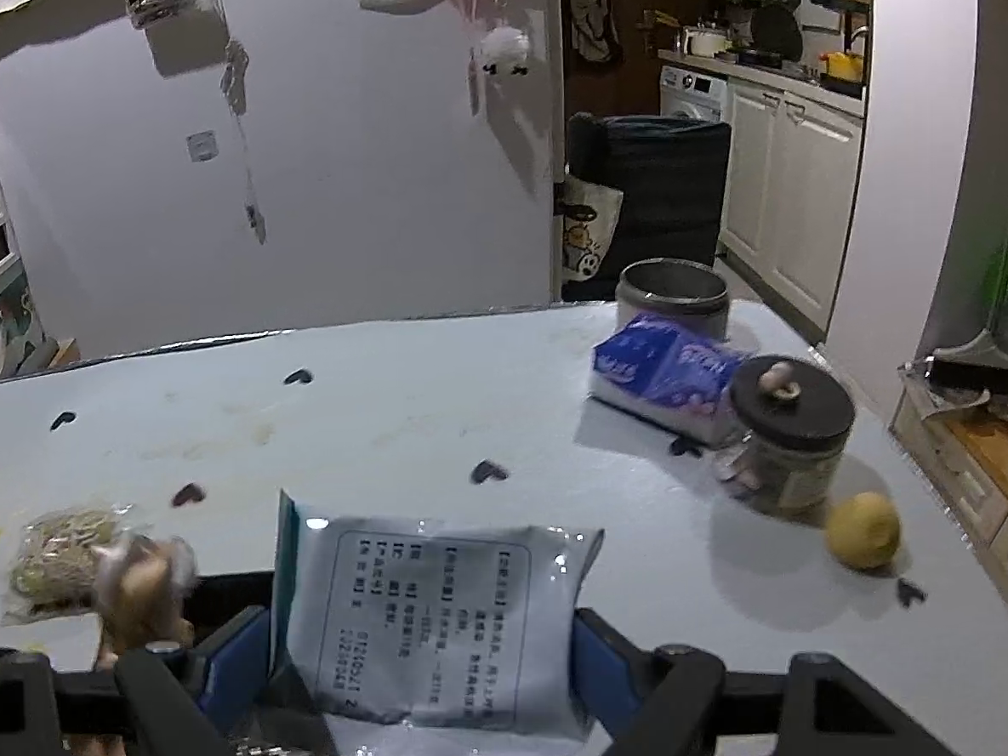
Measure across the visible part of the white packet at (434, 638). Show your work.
Physical size ≈ 6.0 cm
Endpoints: (275, 622), (569, 652)
Size in the image = √((569 − 275)² + (652 − 622)²) = 296 px
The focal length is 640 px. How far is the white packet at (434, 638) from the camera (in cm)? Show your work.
Depth = focal length × physical size / size in the image = 640 × 6.0 / 296 = 13.0 cm
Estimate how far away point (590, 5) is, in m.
2.441
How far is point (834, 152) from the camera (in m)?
1.486
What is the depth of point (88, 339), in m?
1.264
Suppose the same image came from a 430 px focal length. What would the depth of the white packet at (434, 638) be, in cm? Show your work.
Depth = focal length × physical size / size in the image = 430 × 6.0 / 296 = 8.7 cm
